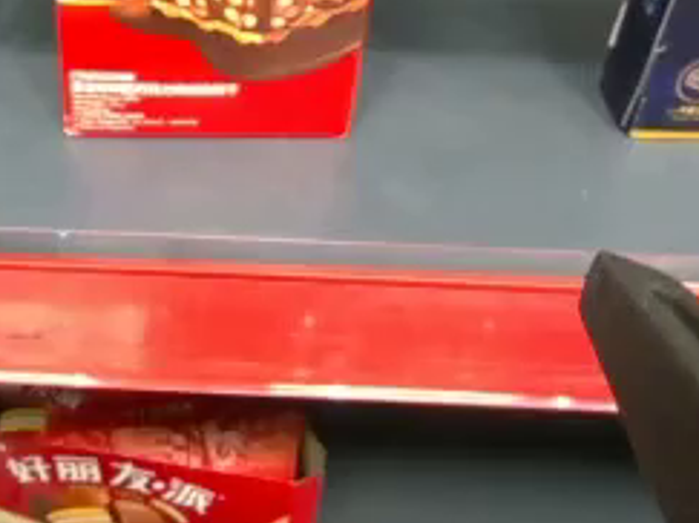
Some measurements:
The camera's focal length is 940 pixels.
Prompt: Which is closer to the camera if you compare the spot at (384, 435) and the spot at (191, 354)?
Response: spot at (191, 354)

Prompt: Which one is more in the foreground, the spot at (116, 127) or the spot at (530, 93)?
Response: spot at (116, 127)

Prompt: quick q: the spot at (504, 326) under 20 cm from the cam? (Y/N)
Response: N

Prompt: how far is the spot at (116, 127) from the spot at (70, 188) in real life
I need it in centimeters.
Response: 3.2

Prompt: What's the spatial distance between the spot at (384, 435) and the spot at (530, 93) in centimeters?
Response: 40.5

Prompt: camera to the spot at (70, 188) distance pls
I need it in centimeters.
Response: 28.7

